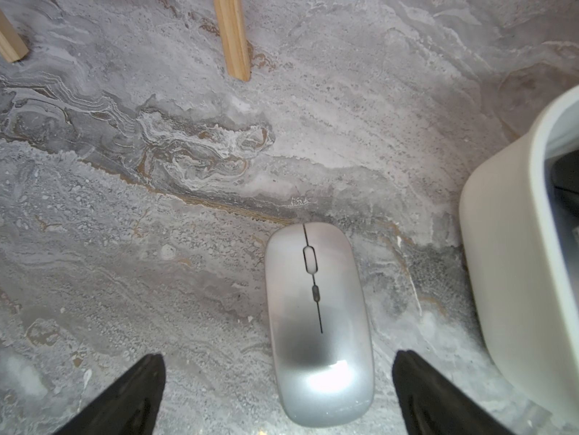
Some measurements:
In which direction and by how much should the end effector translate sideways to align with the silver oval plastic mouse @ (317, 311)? 21 mm right
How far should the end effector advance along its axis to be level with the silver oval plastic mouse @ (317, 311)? roughly 37 mm
